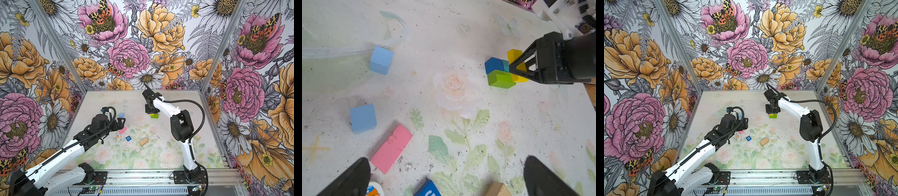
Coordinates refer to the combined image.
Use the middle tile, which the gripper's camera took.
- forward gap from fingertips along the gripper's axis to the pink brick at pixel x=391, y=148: 4 inches
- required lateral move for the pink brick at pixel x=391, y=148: left
